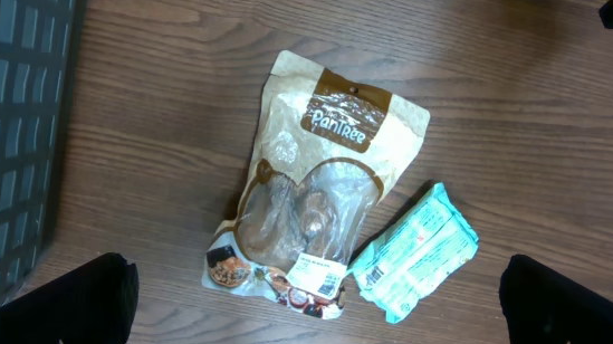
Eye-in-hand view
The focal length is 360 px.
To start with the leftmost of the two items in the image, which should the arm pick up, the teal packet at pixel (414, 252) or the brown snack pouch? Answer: the brown snack pouch
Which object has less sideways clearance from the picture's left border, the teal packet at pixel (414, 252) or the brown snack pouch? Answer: the brown snack pouch
